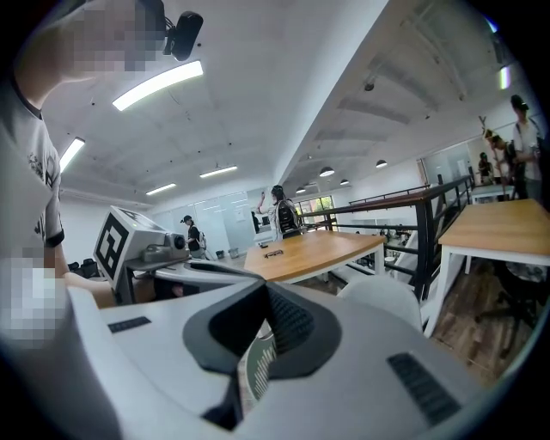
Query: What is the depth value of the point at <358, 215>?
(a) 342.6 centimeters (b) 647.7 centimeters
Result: b
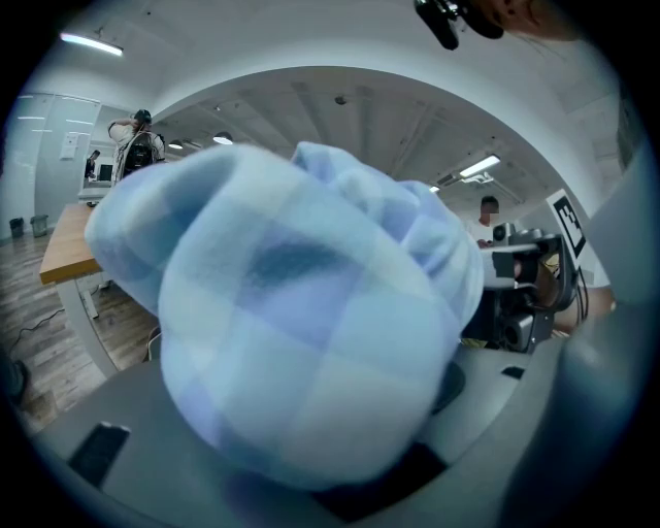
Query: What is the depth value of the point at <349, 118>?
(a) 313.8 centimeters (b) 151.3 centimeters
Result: a
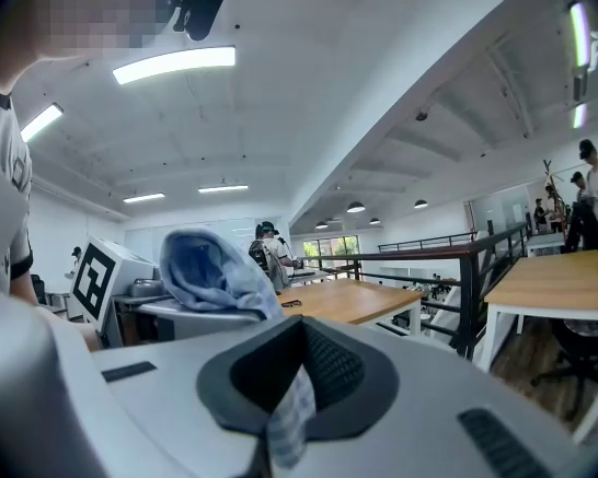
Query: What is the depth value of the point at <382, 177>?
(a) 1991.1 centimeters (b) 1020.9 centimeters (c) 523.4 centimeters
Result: c
